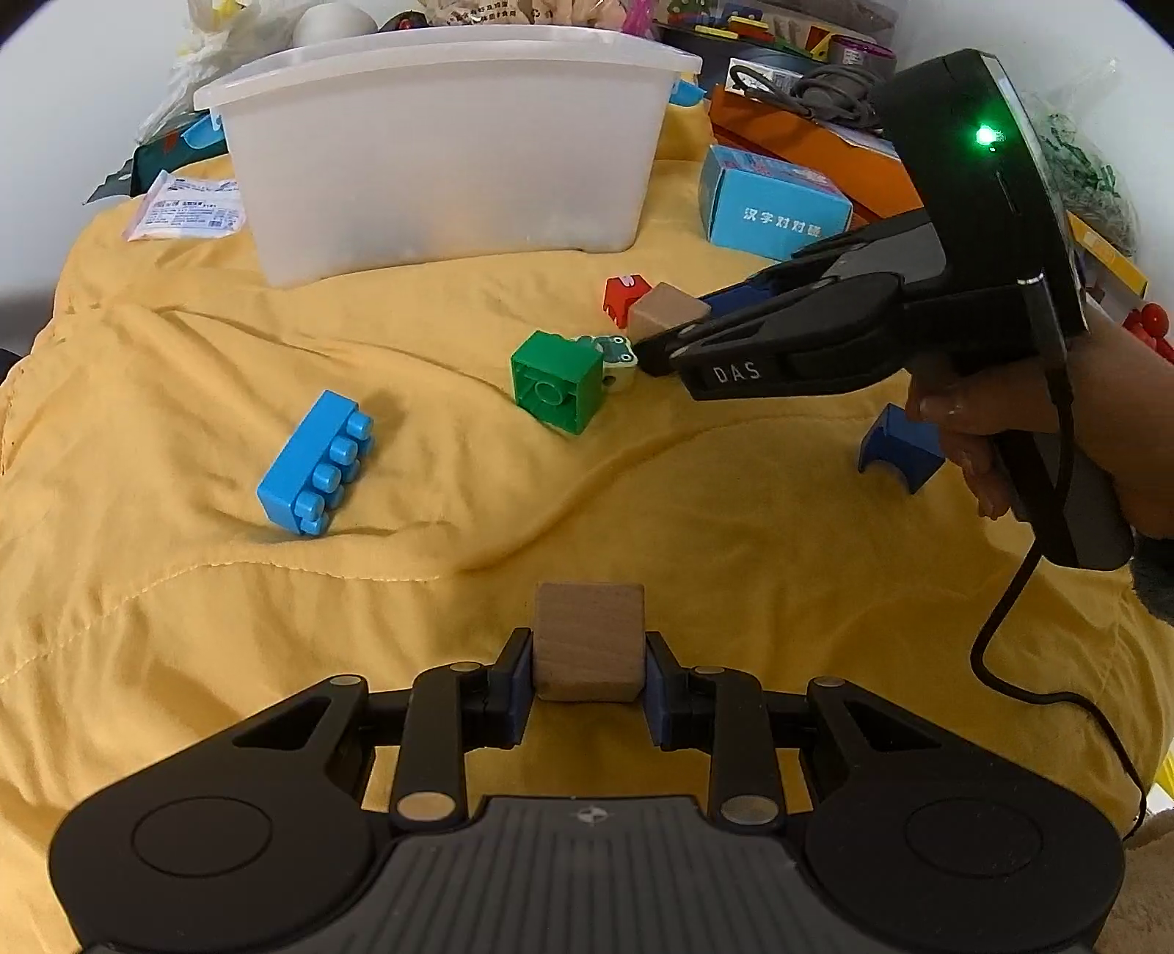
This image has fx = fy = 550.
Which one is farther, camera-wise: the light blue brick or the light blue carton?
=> the light blue carton
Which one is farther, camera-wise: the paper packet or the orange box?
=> the orange box
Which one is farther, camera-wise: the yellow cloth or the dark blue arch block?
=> the dark blue arch block
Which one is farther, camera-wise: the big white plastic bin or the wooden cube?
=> the big white plastic bin
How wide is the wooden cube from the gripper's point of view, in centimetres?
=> ~2.9 cm
